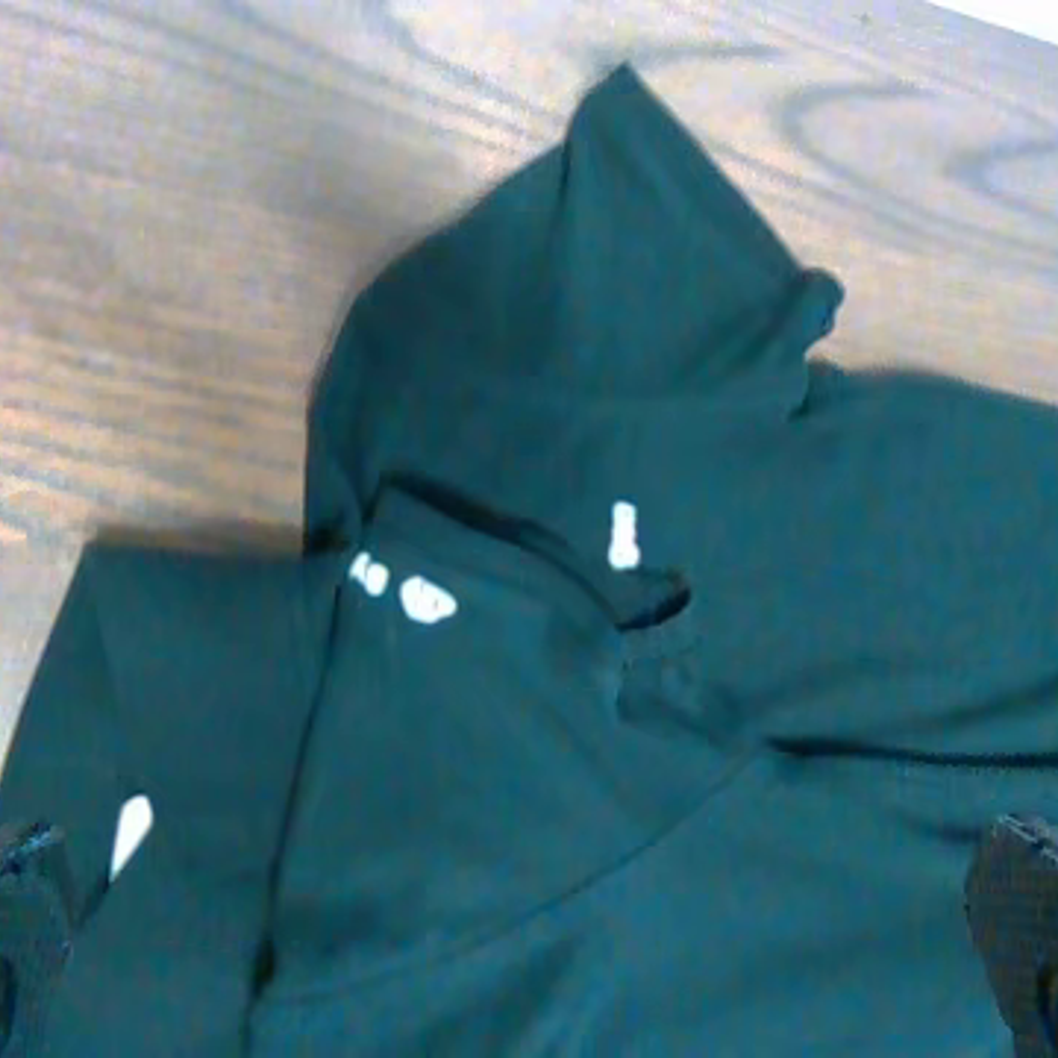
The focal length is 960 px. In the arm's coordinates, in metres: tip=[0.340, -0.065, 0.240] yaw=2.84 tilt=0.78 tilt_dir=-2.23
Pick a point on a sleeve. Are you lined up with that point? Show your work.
Sleeve: pixel (163, 718)
Spot straight below the gripper: (290, 812)
Error right in the image ≈ -0.042 m
Error up in the image ≈ 0.029 m
Image right, in the arm's axes = (cos(yaw), sin(yaw)) = (cos(2.84), sin(2.84)) = (-0.955, 0.297)
Image up, in the arm's axes = (-sin(yaw), cos(yaw)) = (-0.297, -0.955)
Move = error right · image right + error up · image up = -0.042 · (-0.955, 0.297) + 0.029 · (-0.297, -0.955) = (0.031, -0.040) m
New position = tip + move = (0.340, -0.065) + (0.031, -0.040) = (0.371, -0.105) m
Distance to move = √(0.031² + (-0.040)²) = 0.051 m
Lined up (within 0.02 m)? 0.051 ≥ 0.02, so no
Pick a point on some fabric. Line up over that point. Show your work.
Fabric: pixel (574, 797)
Spot straight below the gripper: (290, 812)
Error right in the image ≈ 0.099 m
Error up in the image ≈ 0.006 m
Image right, in the arm's axes = (cos(yaw), sin(yaw)) = (cos(2.84), sin(2.84)) = (-0.955, 0.297)
Image up, in the arm's axes = (-sin(yaw), cos(yaw)) = (-0.297, -0.955)
Move = error right · image right + error up · image up = 0.099 · (-0.955, 0.297) + 0.006 · (-0.297, -0.955) = (-0.096, 0.024) m
New position = tip + move = (0.340, -0.065) + (-0.096, 0.024) = (0.244, -0.041) m
Distance to move = √((-0.096)² + 0.024²) = 0.099 m
Already lined up (within 0.02 m)? 0.099 ≥ 0.02, so no
